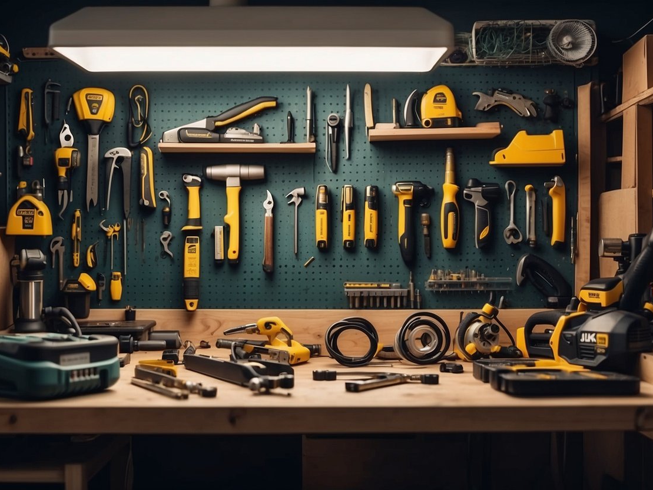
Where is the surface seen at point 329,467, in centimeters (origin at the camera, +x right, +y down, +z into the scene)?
(1, 82, 225)

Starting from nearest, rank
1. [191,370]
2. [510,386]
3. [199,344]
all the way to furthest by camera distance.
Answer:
[510,386]
[191,370]
[199,344]

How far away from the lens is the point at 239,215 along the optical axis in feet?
8.93

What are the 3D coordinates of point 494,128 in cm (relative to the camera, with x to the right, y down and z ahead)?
(71, -49, 257)

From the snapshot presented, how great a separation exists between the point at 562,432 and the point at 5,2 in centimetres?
306

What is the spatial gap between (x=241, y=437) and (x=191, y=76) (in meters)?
1.64

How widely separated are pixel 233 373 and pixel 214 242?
0.97 metres

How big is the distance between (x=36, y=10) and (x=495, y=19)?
2.08 m

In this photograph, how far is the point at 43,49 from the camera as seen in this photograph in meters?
2.70

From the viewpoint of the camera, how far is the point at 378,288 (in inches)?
105

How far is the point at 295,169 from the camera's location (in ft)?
9.02

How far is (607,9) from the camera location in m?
2.76

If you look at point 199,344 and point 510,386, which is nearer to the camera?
point 510,386

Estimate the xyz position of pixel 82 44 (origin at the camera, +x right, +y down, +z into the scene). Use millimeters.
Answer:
(-700, -575, 1732)

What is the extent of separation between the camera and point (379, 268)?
9.02 feet

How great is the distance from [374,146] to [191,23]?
1.19 m

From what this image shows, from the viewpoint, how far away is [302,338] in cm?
268

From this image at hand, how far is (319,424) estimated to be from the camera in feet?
5.28

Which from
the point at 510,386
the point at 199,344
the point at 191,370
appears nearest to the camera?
the point at 510,386

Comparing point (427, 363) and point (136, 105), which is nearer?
point (427, 363)

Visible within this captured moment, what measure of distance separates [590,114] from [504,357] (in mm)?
1161

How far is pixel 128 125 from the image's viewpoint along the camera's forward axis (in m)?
2.73

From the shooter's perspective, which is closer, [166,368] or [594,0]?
[166,368]
